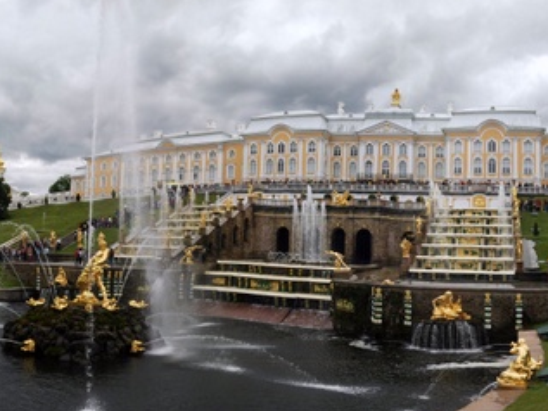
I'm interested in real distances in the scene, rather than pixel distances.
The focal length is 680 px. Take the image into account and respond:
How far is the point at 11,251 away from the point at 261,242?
54.7 ft

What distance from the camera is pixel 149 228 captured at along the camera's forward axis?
42.3 metres

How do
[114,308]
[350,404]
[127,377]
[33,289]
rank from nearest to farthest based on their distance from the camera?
[350,404] < [127,377] < [114,308] < [33,289]

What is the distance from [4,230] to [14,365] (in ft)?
153

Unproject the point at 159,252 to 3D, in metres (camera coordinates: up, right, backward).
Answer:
(-2.58, -5.98, -37.13)

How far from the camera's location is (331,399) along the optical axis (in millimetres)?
15127

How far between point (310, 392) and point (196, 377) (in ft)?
10.8

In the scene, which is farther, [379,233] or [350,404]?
[379,233]

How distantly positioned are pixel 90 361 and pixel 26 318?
3.20 metres

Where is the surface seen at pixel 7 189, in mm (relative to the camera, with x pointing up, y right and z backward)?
(1515, -26208, -71060)

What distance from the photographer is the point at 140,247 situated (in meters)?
37.7

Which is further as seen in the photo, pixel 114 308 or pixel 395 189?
pixel 395 189

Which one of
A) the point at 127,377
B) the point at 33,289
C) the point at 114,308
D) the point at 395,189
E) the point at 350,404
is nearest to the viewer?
the point at 350,404

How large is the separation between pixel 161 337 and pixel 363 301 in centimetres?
738

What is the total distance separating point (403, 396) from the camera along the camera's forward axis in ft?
50.9

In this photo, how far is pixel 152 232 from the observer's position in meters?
41.0

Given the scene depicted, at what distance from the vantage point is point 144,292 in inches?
1317

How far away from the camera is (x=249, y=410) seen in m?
14.3

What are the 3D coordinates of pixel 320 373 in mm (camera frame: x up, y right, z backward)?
(-4548, 1283, -18126)

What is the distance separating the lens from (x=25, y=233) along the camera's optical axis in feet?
176

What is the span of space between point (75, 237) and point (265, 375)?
38.6m

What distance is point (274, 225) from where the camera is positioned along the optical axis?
42.6 meters

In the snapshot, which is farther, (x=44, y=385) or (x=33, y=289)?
(x=33, y=289)
